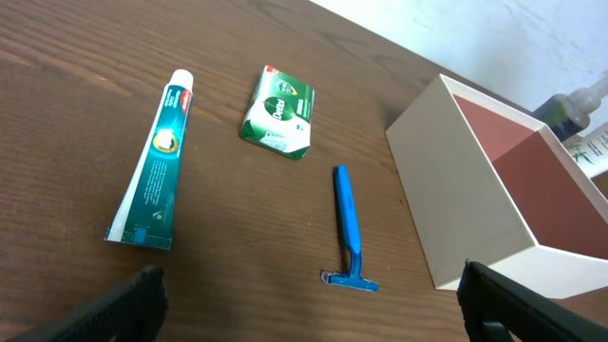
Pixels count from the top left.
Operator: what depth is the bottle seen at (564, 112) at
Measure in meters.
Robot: 0.494 m
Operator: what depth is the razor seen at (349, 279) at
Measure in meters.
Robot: 0.217 m
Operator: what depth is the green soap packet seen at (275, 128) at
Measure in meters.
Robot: 0.254 m
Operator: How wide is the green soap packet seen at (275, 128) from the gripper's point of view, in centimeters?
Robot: 5.4 cm
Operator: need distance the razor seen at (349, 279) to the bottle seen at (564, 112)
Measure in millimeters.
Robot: 507 mm
